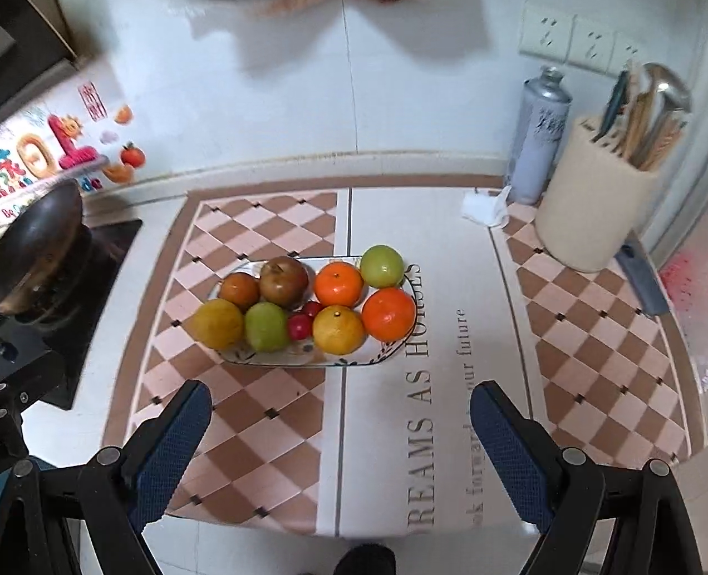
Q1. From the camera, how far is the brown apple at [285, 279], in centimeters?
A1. 41.2

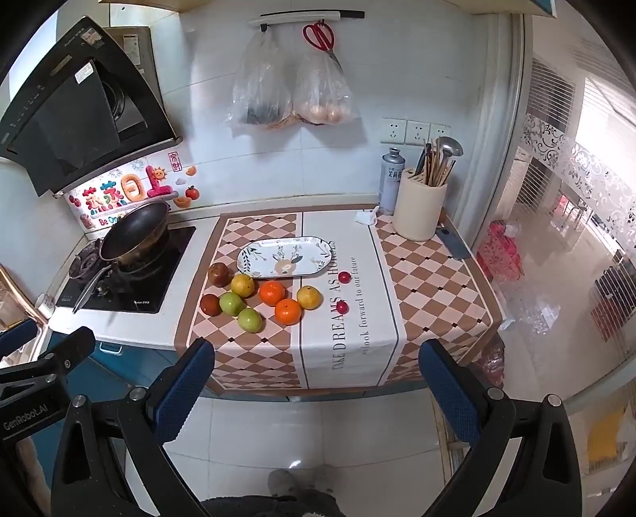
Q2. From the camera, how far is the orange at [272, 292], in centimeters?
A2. 59.0

